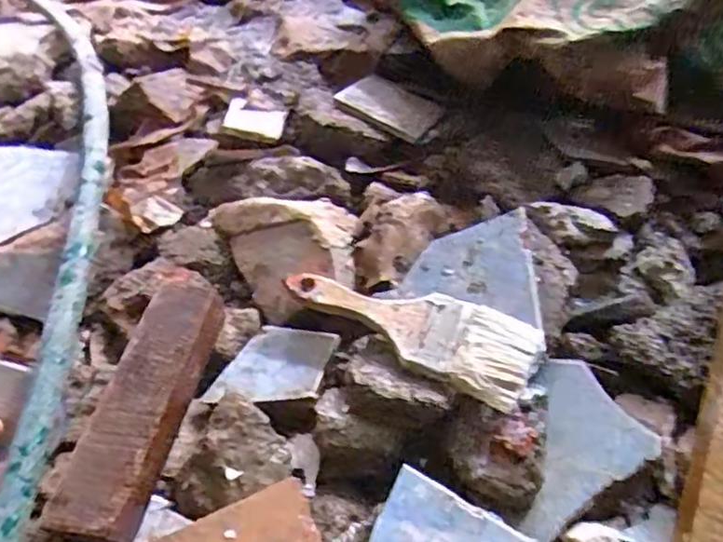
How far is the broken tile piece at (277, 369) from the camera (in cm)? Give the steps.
Opposite edges: (198, 399), (339, 338)
Actual size across the line of sight: about 11.3 cm
Size in the image = sqrt((339 - 198)^2 + (399 - 338)^2) = 154 px
Focal length: about 660 px
Distance = focal length * actual size / size in the image = 660 * 11.3 / 154 = 48.4 cm
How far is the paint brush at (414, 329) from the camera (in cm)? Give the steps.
Opposite edges: (287, 277), (525, 388)
Actual size across the line of sight: about 19.1 cm
Size in the image = sqrt((525 - 287)^2 + (388 - 277)^2) = 263 px
Distance = focal length * actual size / size in the image = 660 * 19.1 / 263 = 47.9 cm
